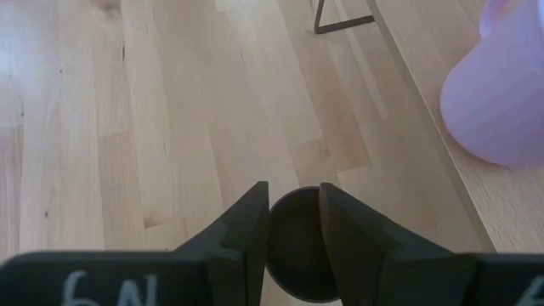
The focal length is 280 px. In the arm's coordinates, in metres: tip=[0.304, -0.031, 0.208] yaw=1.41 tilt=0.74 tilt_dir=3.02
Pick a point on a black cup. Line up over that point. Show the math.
Black cup: pixel (297, 258)
Spot straight below the gripper: (292, 226)
Gap right in the image ≈ 0.003 m
Gap up in the image ≈ -0.021 m
Image right, in the arm's axes = (cos(yaw), sin(yaw)) = (cos(1.41), sin(1.41)) = (0.160, 0.987)
Image up, in the arm's axes = (-sin(yaw), cos(yaw)) = (-0.987, 0.160)
Move = gap right × image right + gap up × image up = 0.003 × (0.160, 0.987) + (-0.021) × (-0.987, 0.160) = (0.021, 0.000) m
New position = tip + move = (0.304, -0.031) + (0.021, 0.000) = (0.325, -0.031) m
Length of the move = √(0.021² + 0.000²) = 0.021 m
Lined up before moving (within 0.02 m)? 0.021 ≥ 0.02, so no
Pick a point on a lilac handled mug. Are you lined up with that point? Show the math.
Lilac handled mug: pixel (491, 99)
Spot straight below the gripper: (292, 226)
Gap right in the image ≈ 0.110 m
Gap up in the image ≈ 0.062 m
Image right, in the arm's axes = (cos(yaw), sin(yaw)) = (cos(1.41), sin(1.41)) = (0.160, 0.987)
Image up, in the arm's axes = (-sin(yaw), cos(yaw)) = (-0.987, 0.160)
Move = gap right × image right + gap up × image up = 0.110 × (0.160, 0.987) + 0.062 × (-0.987, 0.160) = (-0.044, 0.118) m
New position = tip + move = (0.304, -0.031) + (-0.044, 0.118) = (0.260, 0.087) m
Length of the move = √((-0.044)² + 0.118²) = 0.126 m
Lined up (within 0.02 m)? 0.126 ≥ 0.02, so no
